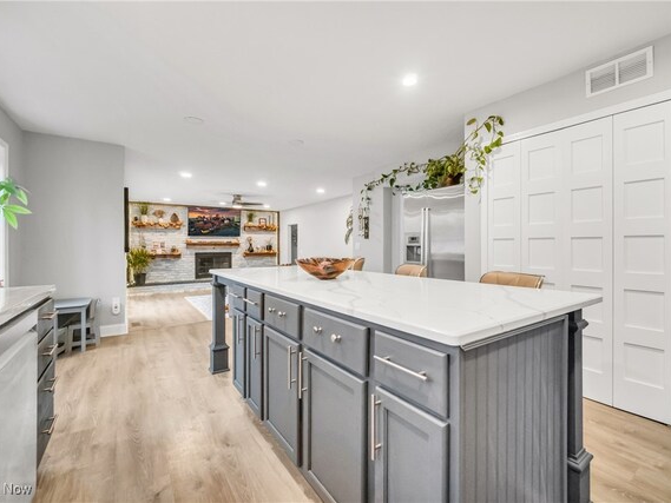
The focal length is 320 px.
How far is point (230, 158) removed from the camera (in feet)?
15.5

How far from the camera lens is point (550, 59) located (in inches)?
86.2

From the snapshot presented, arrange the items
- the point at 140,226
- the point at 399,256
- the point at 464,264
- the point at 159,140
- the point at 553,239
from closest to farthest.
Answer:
the point at 553,239
the point at 464,264
the point at 159,140
the point at 399,256
the point at 140,226

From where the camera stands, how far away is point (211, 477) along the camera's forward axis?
5.21 ft

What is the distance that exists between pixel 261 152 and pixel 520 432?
4241 millimetres

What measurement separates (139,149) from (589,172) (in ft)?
15.9

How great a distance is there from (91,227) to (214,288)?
7.57 ft

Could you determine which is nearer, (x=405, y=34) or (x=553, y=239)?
(x=405, y=34)

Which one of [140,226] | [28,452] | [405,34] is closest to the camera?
[28,452]

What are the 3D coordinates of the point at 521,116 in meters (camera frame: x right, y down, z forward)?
(1.57, -1.14, 2.67)

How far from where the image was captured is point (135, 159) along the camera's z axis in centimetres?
474

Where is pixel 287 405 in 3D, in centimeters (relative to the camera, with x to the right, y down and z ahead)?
(-24, 77, 161)

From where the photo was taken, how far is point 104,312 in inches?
159

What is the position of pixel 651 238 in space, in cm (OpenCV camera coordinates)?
(204, -8, 202)

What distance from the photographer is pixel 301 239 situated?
33.1 ft

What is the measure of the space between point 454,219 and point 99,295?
4274 mm

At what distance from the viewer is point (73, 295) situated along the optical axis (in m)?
3.88

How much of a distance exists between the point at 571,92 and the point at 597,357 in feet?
6.47

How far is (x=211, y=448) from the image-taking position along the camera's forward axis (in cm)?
181

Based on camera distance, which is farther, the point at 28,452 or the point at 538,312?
the point at 28,452

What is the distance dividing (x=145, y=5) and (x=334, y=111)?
5.49 ft

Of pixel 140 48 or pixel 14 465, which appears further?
pixel 140 48

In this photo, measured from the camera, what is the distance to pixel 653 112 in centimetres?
200
